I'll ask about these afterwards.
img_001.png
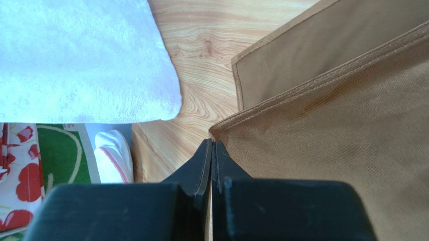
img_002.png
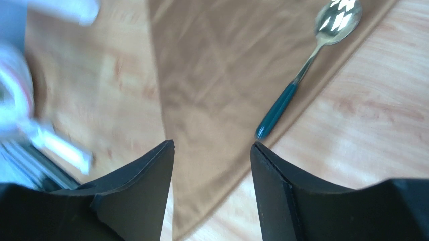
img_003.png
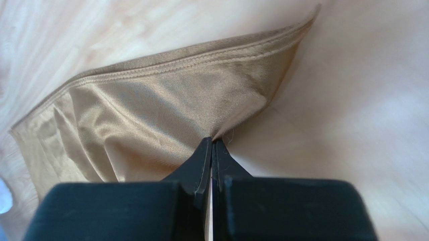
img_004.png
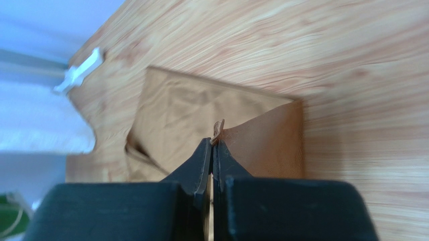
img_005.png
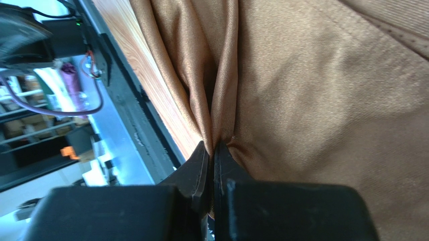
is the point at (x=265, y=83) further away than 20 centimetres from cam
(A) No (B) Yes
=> A
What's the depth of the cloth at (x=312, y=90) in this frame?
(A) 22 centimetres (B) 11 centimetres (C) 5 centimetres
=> B
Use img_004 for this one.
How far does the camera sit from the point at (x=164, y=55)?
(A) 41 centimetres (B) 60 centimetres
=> A
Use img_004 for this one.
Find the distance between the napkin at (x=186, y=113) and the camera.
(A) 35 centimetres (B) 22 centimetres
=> A
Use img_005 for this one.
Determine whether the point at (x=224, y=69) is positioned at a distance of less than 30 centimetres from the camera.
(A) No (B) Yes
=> B
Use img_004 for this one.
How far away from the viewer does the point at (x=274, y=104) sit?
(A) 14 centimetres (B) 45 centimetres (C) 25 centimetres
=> C
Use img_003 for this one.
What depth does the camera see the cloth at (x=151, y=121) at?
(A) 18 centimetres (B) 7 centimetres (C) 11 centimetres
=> A
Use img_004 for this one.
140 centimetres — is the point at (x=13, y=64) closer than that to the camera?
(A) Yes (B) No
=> A
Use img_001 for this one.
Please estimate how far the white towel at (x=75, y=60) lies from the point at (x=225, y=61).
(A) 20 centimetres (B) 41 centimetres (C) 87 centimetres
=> A
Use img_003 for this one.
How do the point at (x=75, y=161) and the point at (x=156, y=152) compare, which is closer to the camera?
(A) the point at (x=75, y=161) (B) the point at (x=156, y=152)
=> B
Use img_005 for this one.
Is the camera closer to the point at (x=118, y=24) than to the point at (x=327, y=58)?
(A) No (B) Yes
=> A
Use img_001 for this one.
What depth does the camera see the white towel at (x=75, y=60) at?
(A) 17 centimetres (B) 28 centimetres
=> B
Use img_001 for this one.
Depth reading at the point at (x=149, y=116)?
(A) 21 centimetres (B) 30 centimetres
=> B
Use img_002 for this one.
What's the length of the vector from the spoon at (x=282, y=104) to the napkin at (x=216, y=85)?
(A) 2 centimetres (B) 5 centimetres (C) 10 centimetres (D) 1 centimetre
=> C
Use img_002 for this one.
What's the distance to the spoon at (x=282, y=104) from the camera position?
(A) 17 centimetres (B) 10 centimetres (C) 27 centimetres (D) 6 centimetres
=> C
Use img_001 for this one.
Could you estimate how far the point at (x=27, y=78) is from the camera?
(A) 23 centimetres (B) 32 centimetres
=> A
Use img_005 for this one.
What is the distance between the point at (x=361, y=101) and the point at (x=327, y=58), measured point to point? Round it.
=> 2 centimetres.
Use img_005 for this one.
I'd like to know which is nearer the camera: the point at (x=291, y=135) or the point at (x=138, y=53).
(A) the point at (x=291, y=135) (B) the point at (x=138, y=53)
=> A
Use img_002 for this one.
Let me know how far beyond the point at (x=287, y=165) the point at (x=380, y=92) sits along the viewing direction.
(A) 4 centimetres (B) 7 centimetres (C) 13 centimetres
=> C
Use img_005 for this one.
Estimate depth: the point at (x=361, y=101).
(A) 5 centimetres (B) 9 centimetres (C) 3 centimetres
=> B
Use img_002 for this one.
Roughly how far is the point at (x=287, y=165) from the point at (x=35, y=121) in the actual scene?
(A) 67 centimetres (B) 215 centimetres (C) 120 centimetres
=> A
